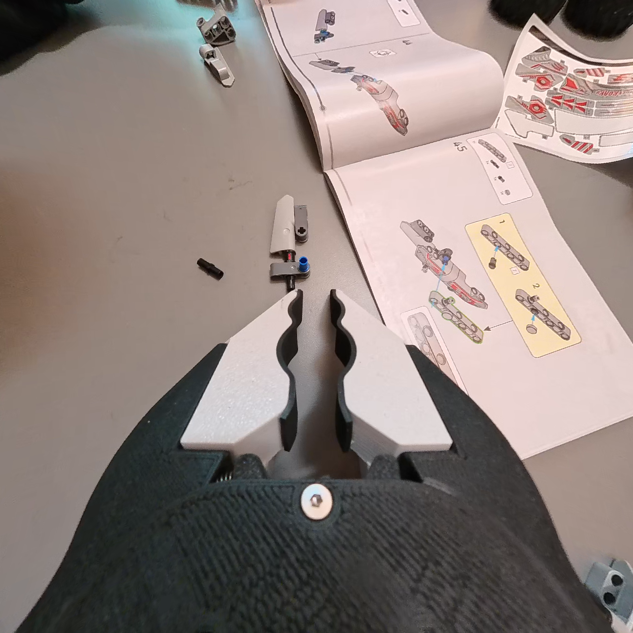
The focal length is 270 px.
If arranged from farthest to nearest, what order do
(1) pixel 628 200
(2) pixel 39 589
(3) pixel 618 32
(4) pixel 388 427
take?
(3) pixel 618 32, (1) pixel 628 200, (2) pixel 39 589, (4) pixel 388 427

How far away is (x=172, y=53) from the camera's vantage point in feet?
0.683

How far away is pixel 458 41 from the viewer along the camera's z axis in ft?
0.706

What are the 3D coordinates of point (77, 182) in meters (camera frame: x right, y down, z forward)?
(-0.157, -0.088, 0.175)

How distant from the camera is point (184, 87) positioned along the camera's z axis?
0.653 feet

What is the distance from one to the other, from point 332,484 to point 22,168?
0.881 feet

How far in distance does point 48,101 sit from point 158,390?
9.10 inches

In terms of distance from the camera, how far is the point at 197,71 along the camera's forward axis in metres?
0.204

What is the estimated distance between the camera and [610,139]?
18.3 centimetres

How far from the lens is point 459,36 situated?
217 mm

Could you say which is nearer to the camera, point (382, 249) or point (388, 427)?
point (388, 427)

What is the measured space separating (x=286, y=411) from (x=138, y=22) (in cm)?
33.3

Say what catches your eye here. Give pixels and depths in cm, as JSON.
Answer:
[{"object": "grey table", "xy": [120, 171], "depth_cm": 17.8}, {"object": "open booklet", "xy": [479, 274], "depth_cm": 16.0}, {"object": "small grey-and-blue assembly", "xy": [289, 245], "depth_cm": 15.6}]

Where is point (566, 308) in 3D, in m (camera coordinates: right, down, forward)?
(0.145, -0.005, 0.154)

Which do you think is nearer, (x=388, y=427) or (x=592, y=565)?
(x=388, y=427)

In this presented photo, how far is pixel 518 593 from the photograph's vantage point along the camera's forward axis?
40 millimetres

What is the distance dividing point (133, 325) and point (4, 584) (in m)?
0.122

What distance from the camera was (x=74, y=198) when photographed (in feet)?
0.562
